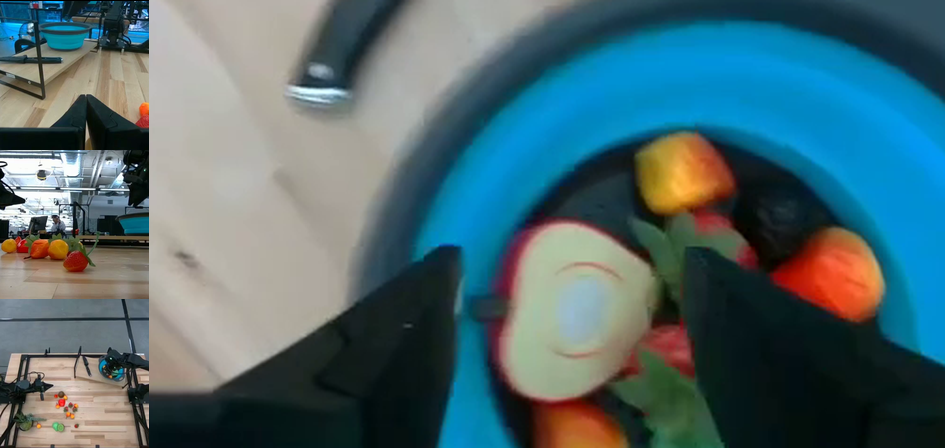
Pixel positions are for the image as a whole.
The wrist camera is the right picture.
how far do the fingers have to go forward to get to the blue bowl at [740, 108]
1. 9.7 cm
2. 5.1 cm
1. 9.7 cm
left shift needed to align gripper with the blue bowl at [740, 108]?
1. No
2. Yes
1. No
